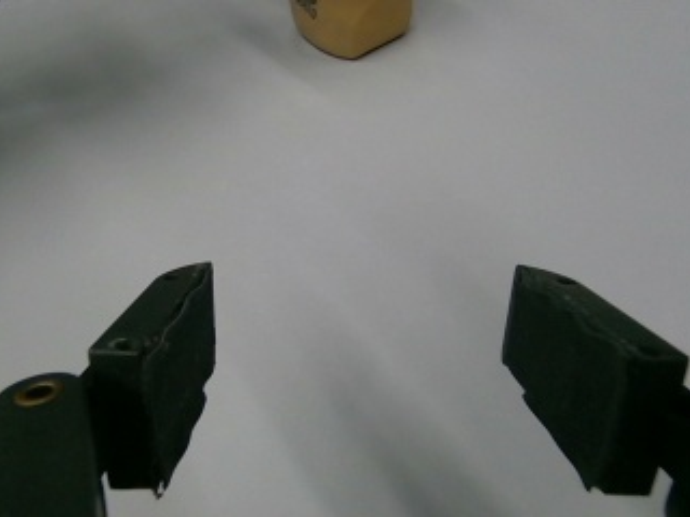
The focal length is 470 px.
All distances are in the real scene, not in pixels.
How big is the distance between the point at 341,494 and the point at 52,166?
0.829 ft

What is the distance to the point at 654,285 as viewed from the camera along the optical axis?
183 mm

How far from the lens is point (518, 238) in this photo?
203 millimetres

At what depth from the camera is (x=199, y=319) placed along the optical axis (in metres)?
0.088

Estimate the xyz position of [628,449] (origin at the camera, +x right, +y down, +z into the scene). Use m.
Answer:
(0.043, 0.029, 0.074)

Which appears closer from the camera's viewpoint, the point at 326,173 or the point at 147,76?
the point at 326,173

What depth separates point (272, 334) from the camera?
190 millimetres

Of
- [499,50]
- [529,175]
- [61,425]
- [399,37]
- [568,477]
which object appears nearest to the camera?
[61,425]

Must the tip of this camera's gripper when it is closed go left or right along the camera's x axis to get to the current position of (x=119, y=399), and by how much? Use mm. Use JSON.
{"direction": "left", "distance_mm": 34}

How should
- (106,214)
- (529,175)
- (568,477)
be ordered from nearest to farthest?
(568,477) < (529,175) < (106,214)

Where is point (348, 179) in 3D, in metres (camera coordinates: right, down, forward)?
(0.001, -0.039, 0.235)

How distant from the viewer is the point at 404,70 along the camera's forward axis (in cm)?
28.4

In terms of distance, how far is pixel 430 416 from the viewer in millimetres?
164

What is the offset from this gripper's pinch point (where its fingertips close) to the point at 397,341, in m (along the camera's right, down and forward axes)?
(0.019, 0.025, 0.069)

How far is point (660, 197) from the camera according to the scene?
8.14 inches

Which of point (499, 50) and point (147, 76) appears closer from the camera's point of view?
point (499, 50)

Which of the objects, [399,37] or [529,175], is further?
[399,37]

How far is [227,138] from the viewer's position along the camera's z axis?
0.876 feet

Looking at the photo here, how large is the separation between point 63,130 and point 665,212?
337mm

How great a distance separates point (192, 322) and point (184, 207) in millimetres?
168

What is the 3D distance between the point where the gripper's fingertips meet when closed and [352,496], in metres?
0.081

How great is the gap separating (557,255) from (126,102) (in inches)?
10.91

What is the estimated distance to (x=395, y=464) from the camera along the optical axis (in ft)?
0.512

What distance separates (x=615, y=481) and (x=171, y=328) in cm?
7.4

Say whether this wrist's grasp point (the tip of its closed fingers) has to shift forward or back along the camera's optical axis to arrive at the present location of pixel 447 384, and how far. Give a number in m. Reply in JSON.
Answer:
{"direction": "forward", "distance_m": 0.057}

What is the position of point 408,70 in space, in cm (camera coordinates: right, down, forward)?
(3.8, -11.3, 28.3)

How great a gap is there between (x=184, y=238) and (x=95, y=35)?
0.838 ft
